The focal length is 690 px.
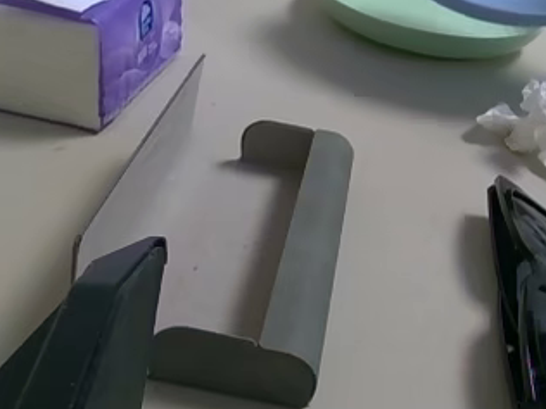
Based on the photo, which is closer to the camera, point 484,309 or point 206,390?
point 206,390

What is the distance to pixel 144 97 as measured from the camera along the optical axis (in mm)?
416

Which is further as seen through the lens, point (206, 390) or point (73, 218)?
point (73, 218)

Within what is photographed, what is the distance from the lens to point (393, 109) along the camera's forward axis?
44.8 centimetres

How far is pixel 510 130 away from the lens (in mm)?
431

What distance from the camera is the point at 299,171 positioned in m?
0.366

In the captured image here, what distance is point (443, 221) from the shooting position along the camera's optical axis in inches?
13.77

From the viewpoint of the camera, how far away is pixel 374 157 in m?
0.393

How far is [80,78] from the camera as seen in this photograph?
0.361 meters

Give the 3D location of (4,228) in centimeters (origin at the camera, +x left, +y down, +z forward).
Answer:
(11.9, 1.1, 30.4)

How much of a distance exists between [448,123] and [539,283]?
179mm

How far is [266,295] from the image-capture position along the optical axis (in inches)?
11.34

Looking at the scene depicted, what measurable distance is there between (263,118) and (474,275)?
0.165m

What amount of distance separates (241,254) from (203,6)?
0.312 metres

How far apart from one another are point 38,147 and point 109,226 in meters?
0.133

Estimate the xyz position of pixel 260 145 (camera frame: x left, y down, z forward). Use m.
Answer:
(0.007, -0.031, 0.363)

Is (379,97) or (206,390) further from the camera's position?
(379,97)
